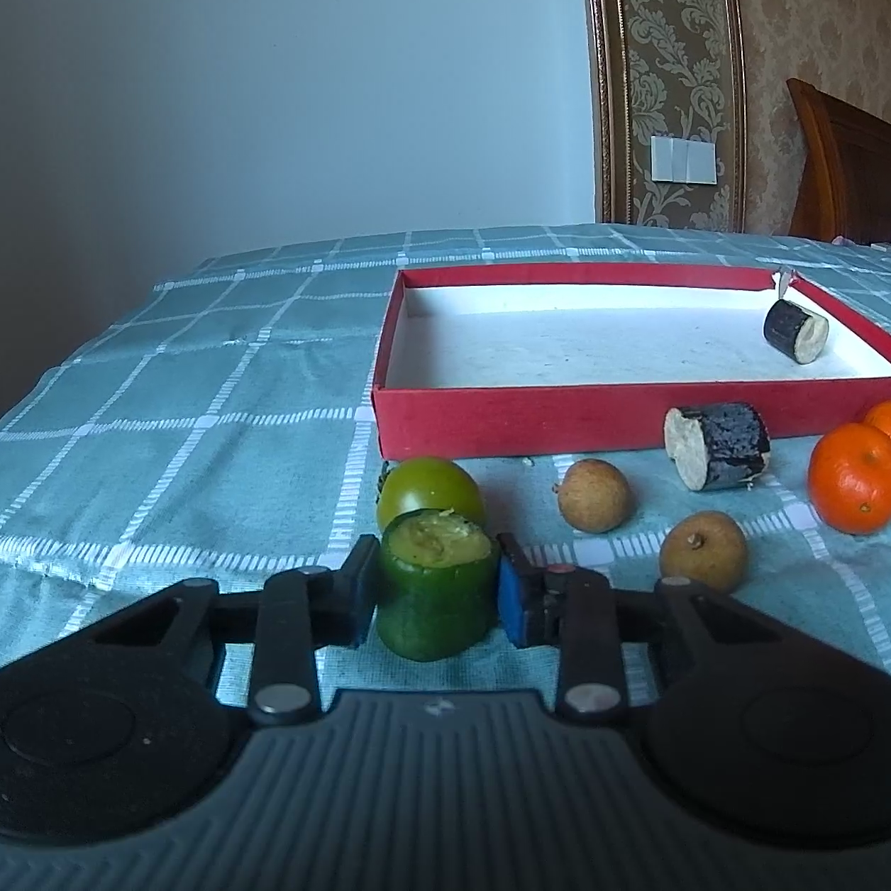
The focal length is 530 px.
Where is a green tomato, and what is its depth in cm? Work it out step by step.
Location: (430, 492)
Edges: (377, 496), (479, 490)
Size in the image = √((479 − 377)² + (496 − 490)²) = 102 px
Physical size ≈ 3.3 cm
Distance = focal length × physical size ÷ size in the image = 530 × 3.3 ÷ 102 = 17.1 cm
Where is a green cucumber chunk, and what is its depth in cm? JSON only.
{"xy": [438, 594], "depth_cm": 12.5}
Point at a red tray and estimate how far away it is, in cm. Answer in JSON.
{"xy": [526, 423], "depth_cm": 20.9}
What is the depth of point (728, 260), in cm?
51.3
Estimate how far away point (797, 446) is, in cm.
20.9
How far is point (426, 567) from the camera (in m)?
0.125
